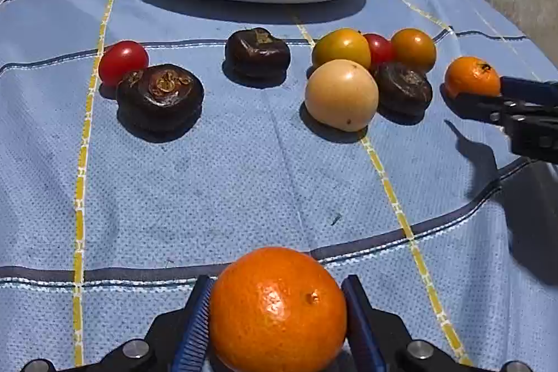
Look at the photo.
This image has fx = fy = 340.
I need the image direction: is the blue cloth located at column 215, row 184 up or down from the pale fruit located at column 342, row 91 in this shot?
down
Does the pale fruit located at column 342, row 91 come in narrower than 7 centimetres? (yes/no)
yes
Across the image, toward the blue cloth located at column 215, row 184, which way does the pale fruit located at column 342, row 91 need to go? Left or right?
left
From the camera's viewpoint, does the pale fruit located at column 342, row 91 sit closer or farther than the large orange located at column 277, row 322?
farther
